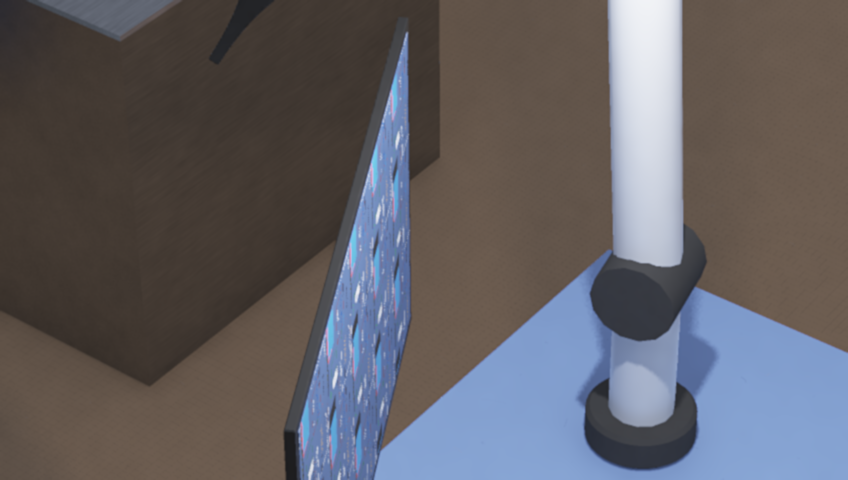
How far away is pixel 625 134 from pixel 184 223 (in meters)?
1.30

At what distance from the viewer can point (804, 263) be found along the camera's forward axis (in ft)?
12.45

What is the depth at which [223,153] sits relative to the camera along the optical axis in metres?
3.53

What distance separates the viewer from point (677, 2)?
7.332 feet

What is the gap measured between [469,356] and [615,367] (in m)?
1.19

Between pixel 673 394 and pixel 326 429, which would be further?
pixel 673 394

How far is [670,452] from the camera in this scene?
97.62 inches

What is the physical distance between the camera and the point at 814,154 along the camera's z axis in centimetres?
399.5

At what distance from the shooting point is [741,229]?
3855 millimetres

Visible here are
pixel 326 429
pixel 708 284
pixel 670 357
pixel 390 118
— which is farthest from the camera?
pixel 708 284

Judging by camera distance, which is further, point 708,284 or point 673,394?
point 708,284

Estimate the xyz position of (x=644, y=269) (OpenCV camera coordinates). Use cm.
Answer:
(18.7, 2.5, 236.4)

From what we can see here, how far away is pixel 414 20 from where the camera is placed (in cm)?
379.2

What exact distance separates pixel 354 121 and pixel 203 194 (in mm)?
315

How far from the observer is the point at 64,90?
3.38 meters

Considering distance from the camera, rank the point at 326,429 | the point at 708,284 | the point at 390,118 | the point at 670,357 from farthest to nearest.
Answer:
the point at 708,284, the point at 670,357, the point at 390,118, the point at 326,429

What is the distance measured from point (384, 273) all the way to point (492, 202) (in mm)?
1690

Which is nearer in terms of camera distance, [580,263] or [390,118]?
[390,118]

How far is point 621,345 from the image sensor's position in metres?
2.44

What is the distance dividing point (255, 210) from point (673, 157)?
139.1cm

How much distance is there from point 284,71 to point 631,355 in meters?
1.24

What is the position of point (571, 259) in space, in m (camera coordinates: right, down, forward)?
(0.201, 0.027, 3.803)

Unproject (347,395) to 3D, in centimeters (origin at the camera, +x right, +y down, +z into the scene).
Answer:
(-5.7, 11.6, 207.2)
